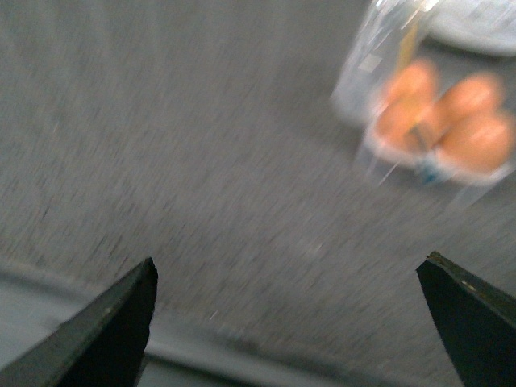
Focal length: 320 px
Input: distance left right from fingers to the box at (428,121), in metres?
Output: Maybe 0.102 m to the right.
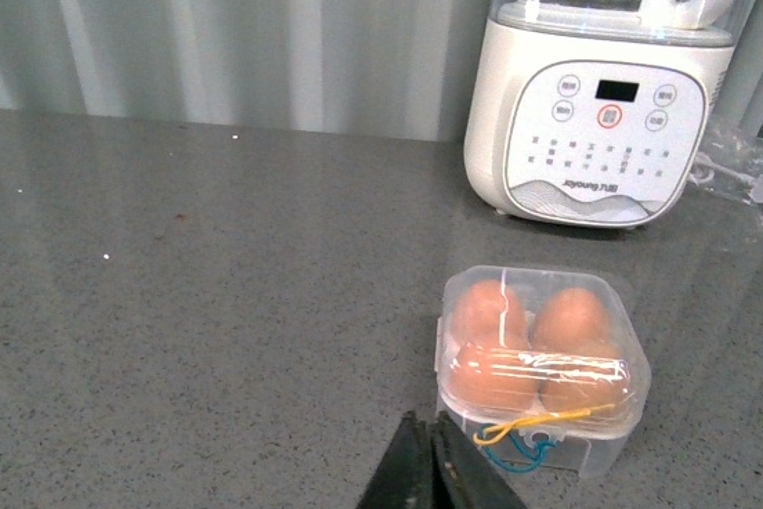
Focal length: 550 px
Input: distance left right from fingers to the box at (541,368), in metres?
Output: Maybe 0.071 m to the right.
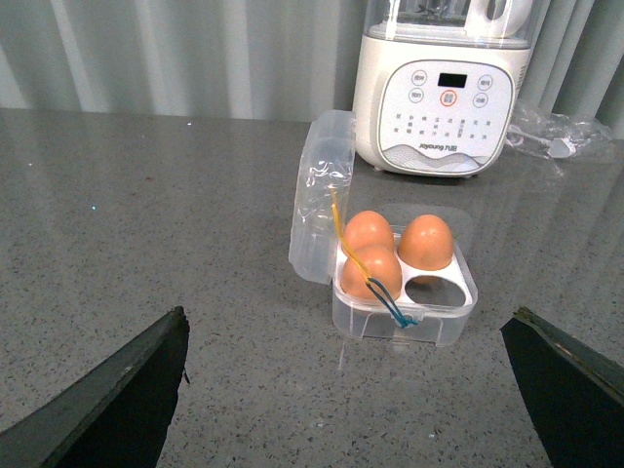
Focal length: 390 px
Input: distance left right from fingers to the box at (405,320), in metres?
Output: Maybe 0.052 m to the right.
